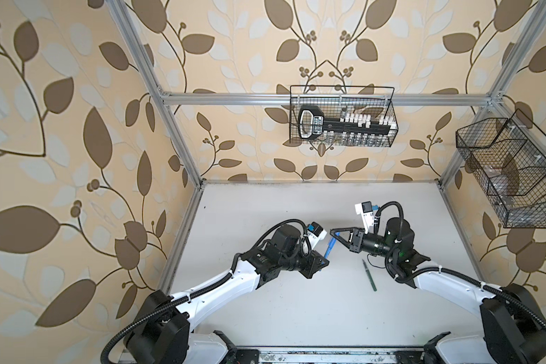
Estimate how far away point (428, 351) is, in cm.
66.9
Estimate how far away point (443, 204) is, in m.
1.14
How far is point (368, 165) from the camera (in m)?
1.19
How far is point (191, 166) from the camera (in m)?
1.18
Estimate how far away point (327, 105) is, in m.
0.93
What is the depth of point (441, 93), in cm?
92.4
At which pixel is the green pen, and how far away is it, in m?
(370, 280), 0.914 m
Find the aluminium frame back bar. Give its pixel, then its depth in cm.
(371, 98), 91.6 cm
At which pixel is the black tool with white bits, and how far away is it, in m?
(359, 121), 0.831 m
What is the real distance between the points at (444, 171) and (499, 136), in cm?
34.5
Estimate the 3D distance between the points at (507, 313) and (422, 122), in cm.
79.2
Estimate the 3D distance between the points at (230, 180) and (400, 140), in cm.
79.7
